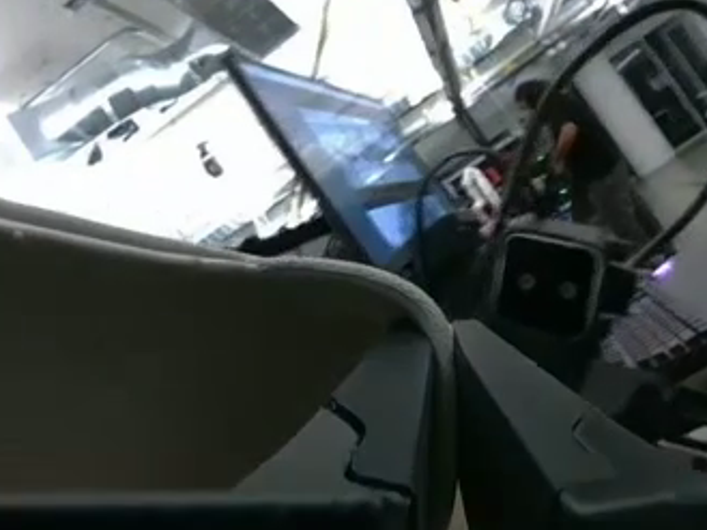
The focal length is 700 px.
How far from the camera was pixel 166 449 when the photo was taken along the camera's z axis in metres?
0.126

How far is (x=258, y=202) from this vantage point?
391.9cm

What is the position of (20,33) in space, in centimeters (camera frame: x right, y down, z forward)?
(-154.9, -108.1, 320.6)

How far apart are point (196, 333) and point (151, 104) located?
383.7 centimetres

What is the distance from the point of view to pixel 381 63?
4.346 m

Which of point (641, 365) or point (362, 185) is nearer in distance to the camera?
point (641, 365)

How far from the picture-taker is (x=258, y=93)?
81.4cm

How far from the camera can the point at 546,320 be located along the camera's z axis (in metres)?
0.302

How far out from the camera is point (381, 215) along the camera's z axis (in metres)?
0.886

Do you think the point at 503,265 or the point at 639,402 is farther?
the point at 503,265

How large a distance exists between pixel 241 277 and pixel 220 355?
0.049 feet

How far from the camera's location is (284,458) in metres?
0.064

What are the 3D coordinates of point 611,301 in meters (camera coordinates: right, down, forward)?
(0.111, 0.016, 0.297)

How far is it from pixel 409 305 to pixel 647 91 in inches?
182.94

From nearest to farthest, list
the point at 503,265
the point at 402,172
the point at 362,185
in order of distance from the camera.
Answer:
the point at 503,265 → the point at 362,185 → the point at 402,172

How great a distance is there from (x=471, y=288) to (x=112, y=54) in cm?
372.5

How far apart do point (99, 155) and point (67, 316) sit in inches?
156.41

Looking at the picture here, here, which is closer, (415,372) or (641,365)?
(415,372)

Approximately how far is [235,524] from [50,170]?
406.0 centimetres

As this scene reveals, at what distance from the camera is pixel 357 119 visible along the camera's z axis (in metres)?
1.121

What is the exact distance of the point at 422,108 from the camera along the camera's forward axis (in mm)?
4412

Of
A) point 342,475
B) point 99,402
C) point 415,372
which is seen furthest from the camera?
point 99,402

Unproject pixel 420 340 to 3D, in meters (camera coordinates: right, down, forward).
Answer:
(0.009, 0.010, 0.096)
